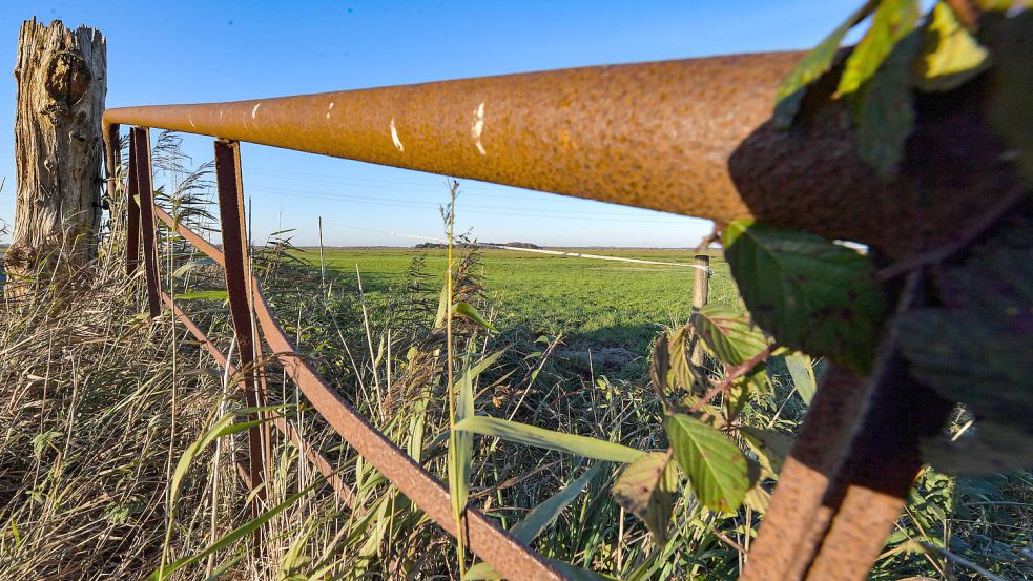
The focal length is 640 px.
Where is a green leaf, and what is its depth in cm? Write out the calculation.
Pixel: (550, 439)
Edges: (459, 422), (640, 456)
Size in pixels = √((640 − 459)² + (456 − 422)²) = 184 px
Actual size ≈ 23.6 cm
Distance from the camera = focal length × actual size ÷ size in pixels = 640 × 23.6 ÷ 184 = 82.1 cm
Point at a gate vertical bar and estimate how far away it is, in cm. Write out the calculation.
Pixel: (241, 297)
Edges: (225, 143), (260, 537)
Size in pixels = √((260 − 225)² + (537 − 143)²) = 396 px
Actual size ≈ 83.9 cm
Distance from the camera = focal length × actual size ÷ size in pixels = 640 × 83.9 ÷ 396 = 135.6 cm
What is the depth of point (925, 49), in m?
0.390
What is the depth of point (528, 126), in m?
0.511
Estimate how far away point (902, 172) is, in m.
0.399
